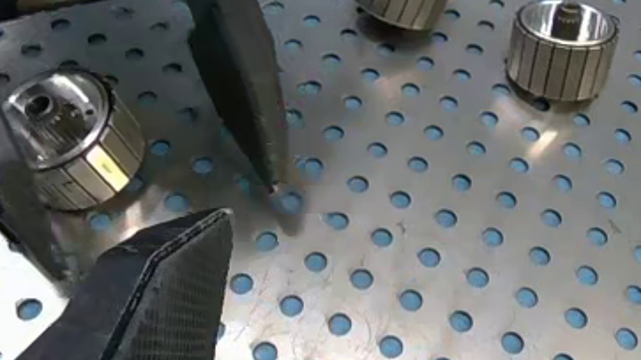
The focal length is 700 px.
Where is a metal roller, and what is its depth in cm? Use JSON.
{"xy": [564, 41], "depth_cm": 22.9}
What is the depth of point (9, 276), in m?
0.18
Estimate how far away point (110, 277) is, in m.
0.07
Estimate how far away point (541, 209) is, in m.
0.22
